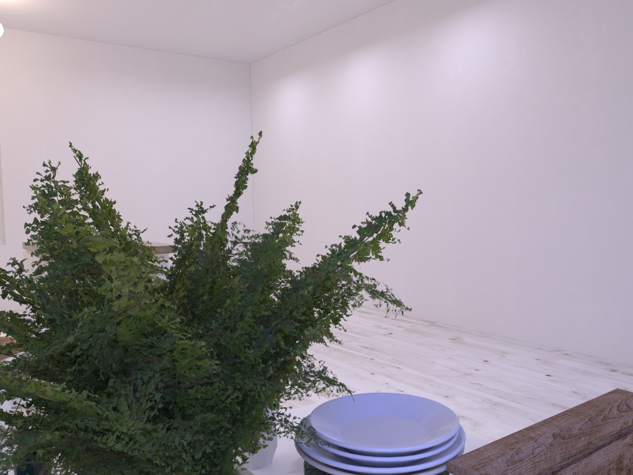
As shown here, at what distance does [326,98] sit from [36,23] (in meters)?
3.03

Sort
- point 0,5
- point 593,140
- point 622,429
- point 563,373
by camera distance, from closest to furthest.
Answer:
point 622,429
point 563,373
point 593,140
point 0,5

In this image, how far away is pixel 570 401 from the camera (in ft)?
9.56

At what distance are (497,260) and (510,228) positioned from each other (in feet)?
0.91

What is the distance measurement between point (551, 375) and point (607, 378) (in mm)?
318

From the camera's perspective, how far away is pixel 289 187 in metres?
6.67

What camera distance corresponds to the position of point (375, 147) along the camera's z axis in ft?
17.6

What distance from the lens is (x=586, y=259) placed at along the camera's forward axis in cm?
371

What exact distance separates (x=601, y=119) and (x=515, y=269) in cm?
122

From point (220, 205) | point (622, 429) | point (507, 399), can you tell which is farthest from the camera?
point (220, 205)

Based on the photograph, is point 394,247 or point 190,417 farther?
point 394,247

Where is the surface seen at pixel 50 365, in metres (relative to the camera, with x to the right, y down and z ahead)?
(-0.19, 0.09, 0.39)

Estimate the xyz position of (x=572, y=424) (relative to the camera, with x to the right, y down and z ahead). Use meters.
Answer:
(0.25, 0.18, 0.54)

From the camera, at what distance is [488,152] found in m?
4.31

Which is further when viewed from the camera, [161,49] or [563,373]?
[161,49]

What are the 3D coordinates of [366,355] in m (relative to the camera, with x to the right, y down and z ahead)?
(0.35, 0.83, 3.85)

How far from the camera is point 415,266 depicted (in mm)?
5017

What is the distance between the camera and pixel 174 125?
22.1 ft

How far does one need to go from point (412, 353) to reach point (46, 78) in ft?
15.8

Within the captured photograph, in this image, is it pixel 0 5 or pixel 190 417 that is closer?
pixel 190 417

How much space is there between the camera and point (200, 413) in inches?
18.8

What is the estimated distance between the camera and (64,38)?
5.96 meters

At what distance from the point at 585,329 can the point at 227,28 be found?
4464 mm
